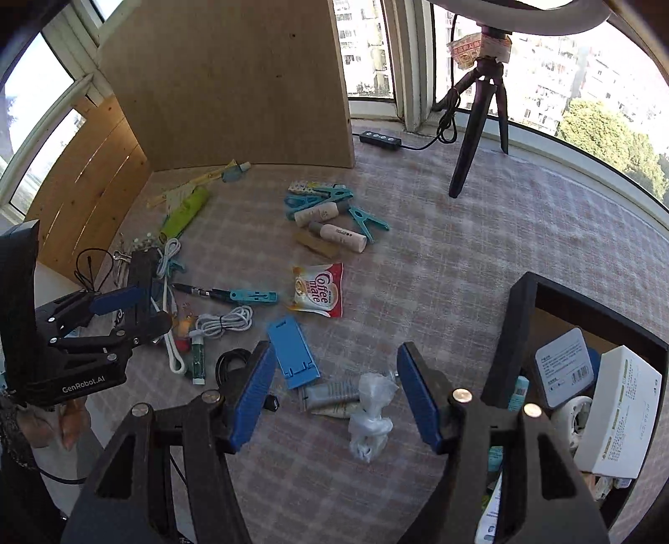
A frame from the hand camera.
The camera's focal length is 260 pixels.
- sensor-to-point at [476, 115] distance: 22.2 centimetres.
- range to the point at [213, 465]: 4.6 centimetres.
- Distance (the point at [305, 162], the point at [308, 478]): 41.9 centimetres.
- camera proximity the point at [308, 478] vs the point at [269, 230]: The point at [308, 478].
- closer to viewer the point at [305, 162] vs the point at [267, 84]: The point at [267, 84].
